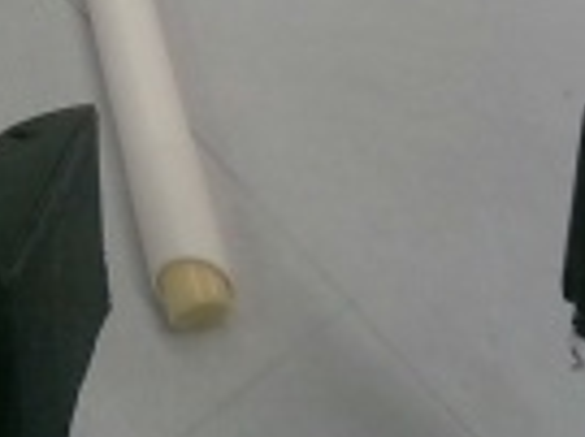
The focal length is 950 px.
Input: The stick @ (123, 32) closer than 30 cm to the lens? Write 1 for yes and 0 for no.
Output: 1
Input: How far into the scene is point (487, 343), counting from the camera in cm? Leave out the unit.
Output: 15.6
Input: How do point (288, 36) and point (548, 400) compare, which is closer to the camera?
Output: point (548, 400)
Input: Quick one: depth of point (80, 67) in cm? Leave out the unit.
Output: 17.9
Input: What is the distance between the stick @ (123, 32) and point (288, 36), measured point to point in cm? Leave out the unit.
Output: 3.3
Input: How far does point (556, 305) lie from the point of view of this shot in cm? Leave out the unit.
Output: 16.0
